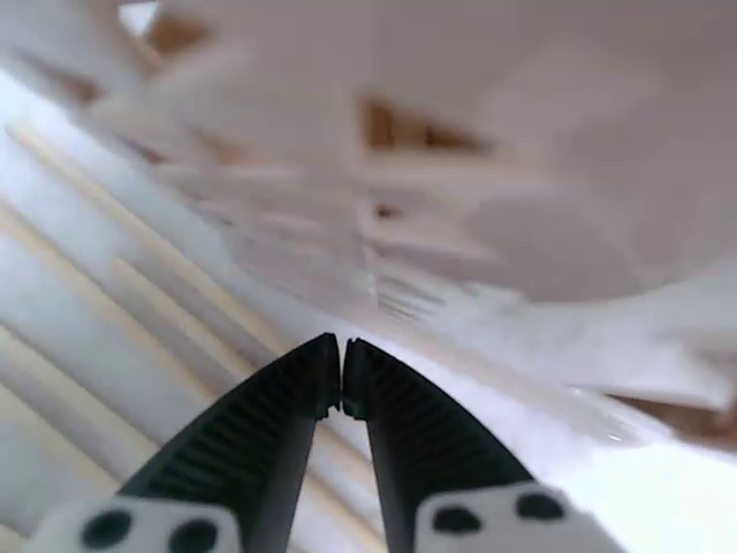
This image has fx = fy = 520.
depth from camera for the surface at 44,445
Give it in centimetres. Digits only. 15.7
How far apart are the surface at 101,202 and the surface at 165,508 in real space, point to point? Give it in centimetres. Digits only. 12.5
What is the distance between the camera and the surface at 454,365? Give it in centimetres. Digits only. 15.5
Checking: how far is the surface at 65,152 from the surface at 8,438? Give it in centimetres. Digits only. 9.2
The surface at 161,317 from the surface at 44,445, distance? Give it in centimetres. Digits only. 5.1
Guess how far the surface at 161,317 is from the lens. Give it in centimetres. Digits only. 16.2
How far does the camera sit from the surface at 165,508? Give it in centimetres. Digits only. 7.6
